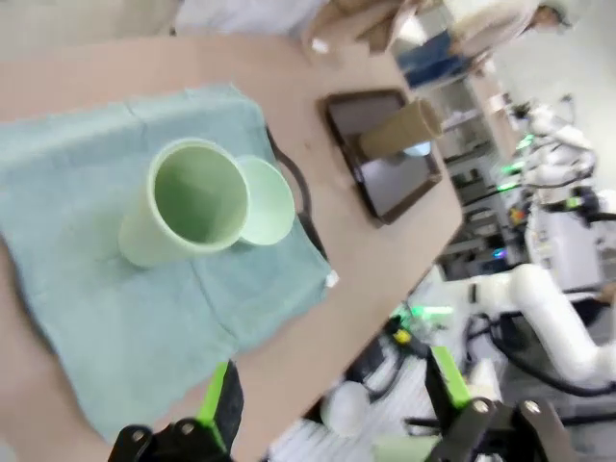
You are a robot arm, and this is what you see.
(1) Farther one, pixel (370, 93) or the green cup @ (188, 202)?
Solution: Pixel (370, 93), by depth.
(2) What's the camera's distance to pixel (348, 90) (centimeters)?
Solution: I'd say 74.3 centimeters.
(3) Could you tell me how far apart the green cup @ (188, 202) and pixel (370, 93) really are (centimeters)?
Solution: 59.6 centimeters
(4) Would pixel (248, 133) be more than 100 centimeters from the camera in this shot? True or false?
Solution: false
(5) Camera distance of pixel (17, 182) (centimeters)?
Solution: Approximately 26.4 centimeters.
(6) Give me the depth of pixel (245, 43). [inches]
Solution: Its depth is about 21.7 inches.
